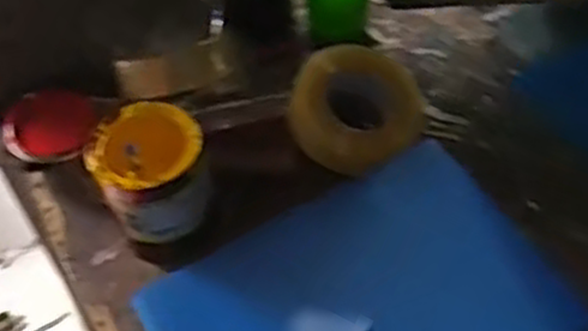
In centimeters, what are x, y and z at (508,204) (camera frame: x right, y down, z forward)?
(24.2, 4.4, 97.5)

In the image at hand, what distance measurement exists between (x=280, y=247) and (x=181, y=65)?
261mm

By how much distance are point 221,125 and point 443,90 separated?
0.983 feet

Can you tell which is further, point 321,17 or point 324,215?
point 321,17

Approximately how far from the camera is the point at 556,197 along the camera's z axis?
0.958 m

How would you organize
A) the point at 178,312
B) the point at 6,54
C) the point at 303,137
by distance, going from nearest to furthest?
the point at 178,312 < the point at 303,137 < the point at 6,54

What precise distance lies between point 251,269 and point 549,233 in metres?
0.332

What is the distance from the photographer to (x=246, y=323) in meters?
0.878

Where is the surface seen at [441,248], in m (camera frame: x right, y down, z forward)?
(0.153, 0.087, 0.902)

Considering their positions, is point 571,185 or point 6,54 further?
point 6,54

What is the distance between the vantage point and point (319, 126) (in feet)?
3.204

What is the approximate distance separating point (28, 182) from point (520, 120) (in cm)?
57.1

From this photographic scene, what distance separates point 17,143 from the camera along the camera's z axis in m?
1.012

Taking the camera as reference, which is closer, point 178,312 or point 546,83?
point 178,312

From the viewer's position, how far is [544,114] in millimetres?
983

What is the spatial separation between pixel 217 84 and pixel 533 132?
0.367 meters

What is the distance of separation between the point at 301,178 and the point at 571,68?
329 millimetres

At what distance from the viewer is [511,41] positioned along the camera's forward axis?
1.119 m

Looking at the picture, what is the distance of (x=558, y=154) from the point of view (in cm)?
96.7

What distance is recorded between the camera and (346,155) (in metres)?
0.982

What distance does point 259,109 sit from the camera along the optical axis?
3.291ft

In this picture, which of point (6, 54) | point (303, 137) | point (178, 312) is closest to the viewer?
point (178, 312)

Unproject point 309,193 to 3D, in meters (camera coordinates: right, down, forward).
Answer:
(0.017, 0.032, 0.984)
